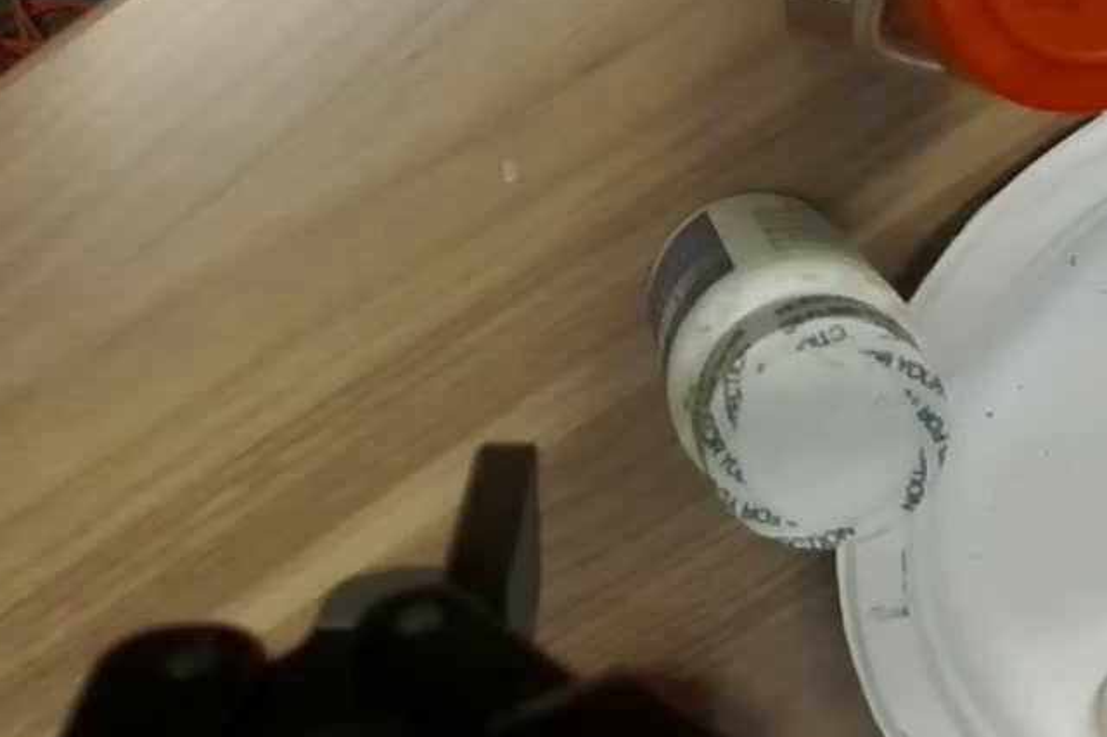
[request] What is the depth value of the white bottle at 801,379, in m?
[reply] That's 0.195 m.
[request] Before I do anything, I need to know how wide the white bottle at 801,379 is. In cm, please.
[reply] Close to 4.1 cm.
